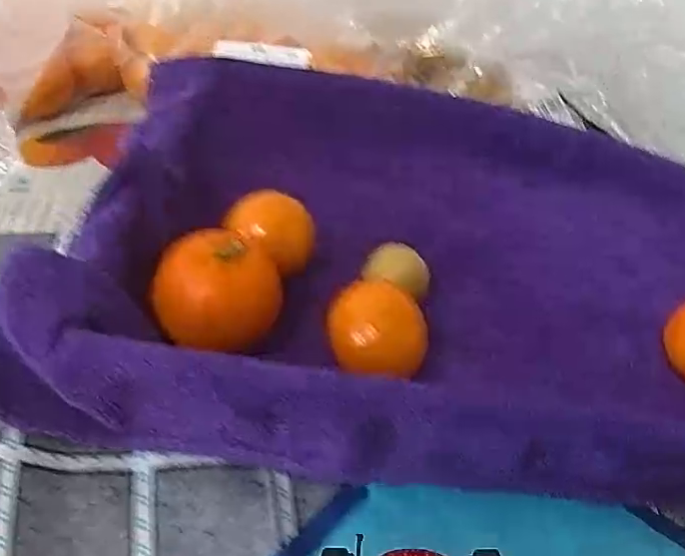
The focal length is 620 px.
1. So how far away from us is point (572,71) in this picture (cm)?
Around 36.1 cm.
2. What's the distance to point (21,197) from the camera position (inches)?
Around 10.5 in.
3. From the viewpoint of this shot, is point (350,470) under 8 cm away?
No.
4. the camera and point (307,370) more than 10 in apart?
No.
